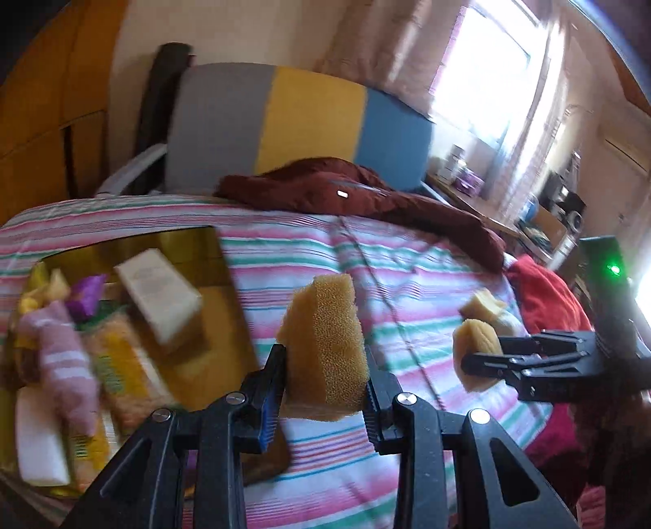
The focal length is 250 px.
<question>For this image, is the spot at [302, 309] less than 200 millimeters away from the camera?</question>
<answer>Yes</answer>
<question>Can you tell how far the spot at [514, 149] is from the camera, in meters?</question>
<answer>Approximately 1.132 meters</answer>
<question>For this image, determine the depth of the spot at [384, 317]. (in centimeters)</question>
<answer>Approximately 30.5 centimeters</answer>
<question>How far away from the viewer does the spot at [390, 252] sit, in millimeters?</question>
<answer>Approximately 444 millimeters</answer>
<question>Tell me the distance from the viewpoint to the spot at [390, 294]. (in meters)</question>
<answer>Approximately 0.343 meters</answer>
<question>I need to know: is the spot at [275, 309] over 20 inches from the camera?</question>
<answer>No</answer>
